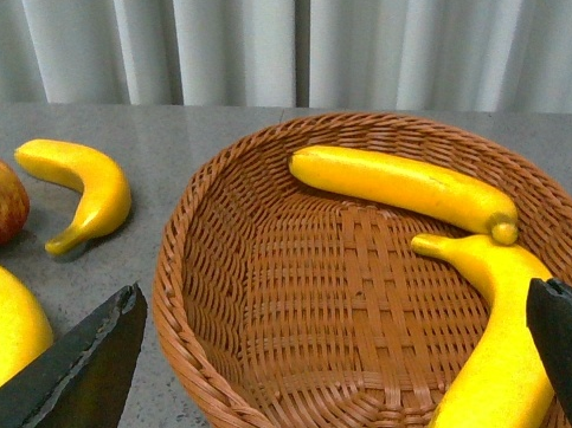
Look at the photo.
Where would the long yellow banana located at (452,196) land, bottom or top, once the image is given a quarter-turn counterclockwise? top
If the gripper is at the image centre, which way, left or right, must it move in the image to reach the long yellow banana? right
